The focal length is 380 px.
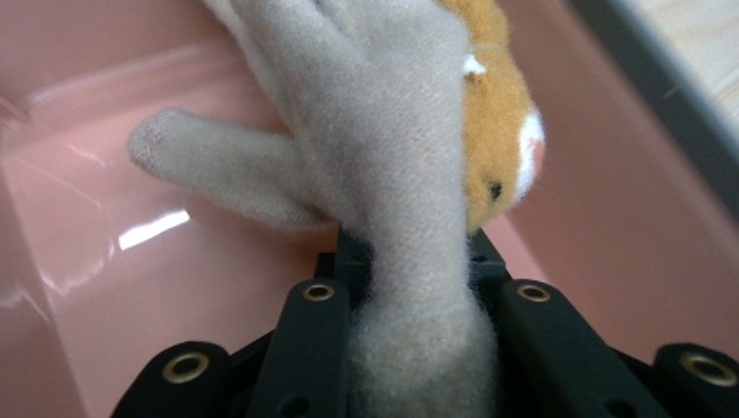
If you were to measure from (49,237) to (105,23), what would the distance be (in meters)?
0.082

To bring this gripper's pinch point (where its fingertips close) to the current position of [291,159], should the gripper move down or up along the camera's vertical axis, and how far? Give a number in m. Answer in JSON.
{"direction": "up", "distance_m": 0.019}

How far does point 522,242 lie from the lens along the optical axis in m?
0.170

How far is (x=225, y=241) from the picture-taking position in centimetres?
15.0

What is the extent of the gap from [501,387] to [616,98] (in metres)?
0.093

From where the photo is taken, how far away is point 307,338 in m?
0.061

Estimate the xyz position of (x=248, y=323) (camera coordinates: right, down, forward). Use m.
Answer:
(-0.045, 0.044, 0.143)

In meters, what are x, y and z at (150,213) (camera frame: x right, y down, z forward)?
(-0.086, 0.002, 0.148)

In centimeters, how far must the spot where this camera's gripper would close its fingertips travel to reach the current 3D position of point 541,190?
7.0

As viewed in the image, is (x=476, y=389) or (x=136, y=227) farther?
(x=136, y=227)

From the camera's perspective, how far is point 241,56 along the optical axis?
0.174m

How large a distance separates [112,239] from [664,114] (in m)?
0.187

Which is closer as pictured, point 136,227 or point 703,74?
point 136,227

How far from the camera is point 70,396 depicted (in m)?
0.124

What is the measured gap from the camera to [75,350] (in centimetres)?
13.0

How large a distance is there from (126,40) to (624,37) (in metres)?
0.174

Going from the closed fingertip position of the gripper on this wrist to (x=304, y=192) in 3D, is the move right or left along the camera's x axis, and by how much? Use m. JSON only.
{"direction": "left", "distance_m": 0.027}

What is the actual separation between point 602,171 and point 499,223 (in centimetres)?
5.4

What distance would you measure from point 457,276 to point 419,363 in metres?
0.019

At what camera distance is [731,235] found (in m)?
0.100

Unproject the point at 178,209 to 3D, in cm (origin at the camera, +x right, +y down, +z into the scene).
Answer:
(-7.6, 0.1, 15.0)

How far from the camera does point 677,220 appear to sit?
0.110m

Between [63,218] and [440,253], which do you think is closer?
[440,253]

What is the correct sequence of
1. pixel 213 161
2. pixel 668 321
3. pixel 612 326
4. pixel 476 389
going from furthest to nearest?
1. pixel 612 326
2. pixel 668 321
3. pixel 213 161
4. pixel 476 389

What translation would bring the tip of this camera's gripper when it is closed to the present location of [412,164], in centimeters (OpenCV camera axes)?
(-0.1, -1.6, -3.4)

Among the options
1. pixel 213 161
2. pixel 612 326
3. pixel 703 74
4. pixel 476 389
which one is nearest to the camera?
pixel 476 389

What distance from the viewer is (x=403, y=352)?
0.069 m
